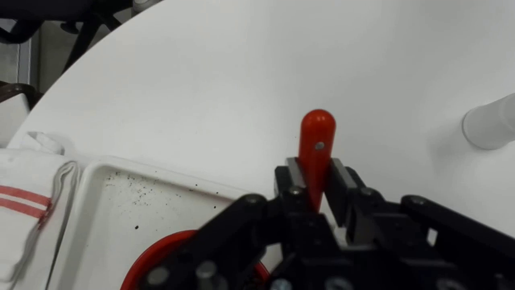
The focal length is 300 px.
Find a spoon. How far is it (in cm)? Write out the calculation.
Position in the image: (317, 133)
Edges: (298, 156), (329, 161)
Size in the image = sqrt((329 - 298)^2 + (161 - 156)^2) = 31 px
Physical size: about 1.7 cm
Distance from the camera = focal length * physical size / size in the image = 300 * 1.7 / 31 = 16.5 cm
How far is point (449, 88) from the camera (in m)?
0.31
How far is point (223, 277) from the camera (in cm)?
9.7
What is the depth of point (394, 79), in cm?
32.8
